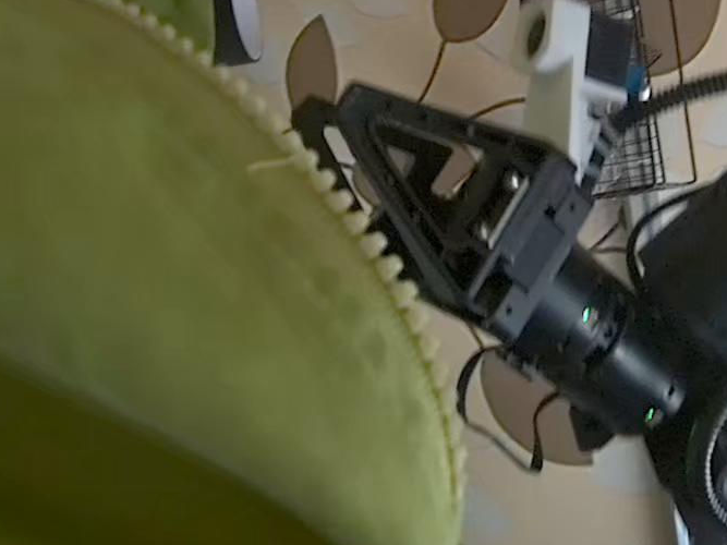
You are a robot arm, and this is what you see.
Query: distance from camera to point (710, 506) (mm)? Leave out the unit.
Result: 324
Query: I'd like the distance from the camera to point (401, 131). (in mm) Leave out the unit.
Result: 263
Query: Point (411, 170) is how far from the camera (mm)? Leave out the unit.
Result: 278
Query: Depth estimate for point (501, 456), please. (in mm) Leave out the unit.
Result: 780
